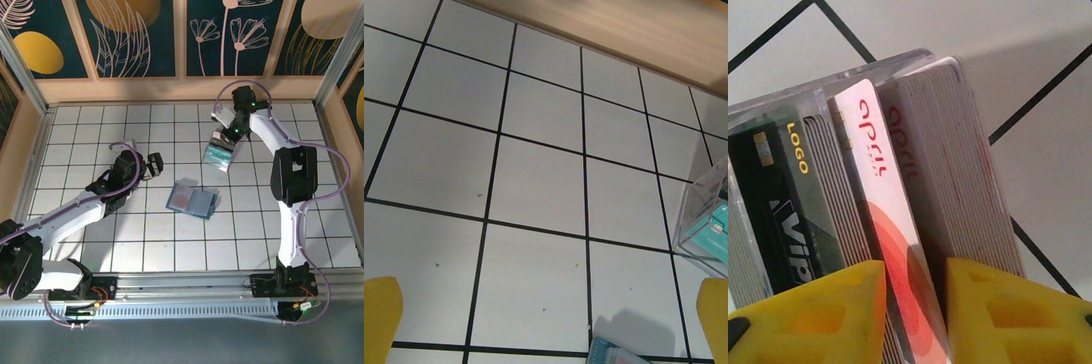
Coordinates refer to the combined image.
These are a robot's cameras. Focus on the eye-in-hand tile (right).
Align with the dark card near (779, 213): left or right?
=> left
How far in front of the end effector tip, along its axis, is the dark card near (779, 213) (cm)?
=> about 2.8 cm
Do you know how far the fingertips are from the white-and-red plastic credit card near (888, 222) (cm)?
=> about 1.5 cm
